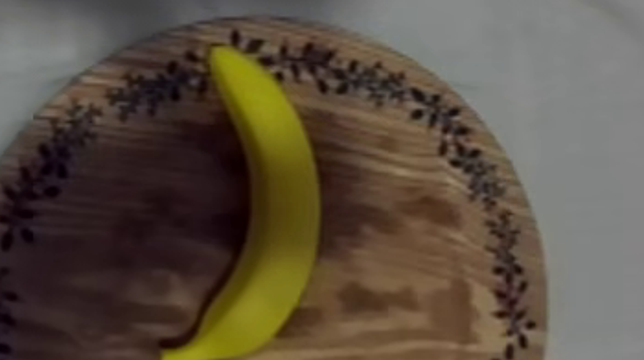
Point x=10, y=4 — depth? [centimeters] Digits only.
30.4
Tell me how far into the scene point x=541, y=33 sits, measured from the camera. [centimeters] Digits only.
38.9
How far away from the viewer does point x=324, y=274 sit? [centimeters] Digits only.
34.9
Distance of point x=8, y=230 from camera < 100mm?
no
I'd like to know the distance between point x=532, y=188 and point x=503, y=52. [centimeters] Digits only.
7.7
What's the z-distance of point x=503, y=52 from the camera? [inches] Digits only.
15.0
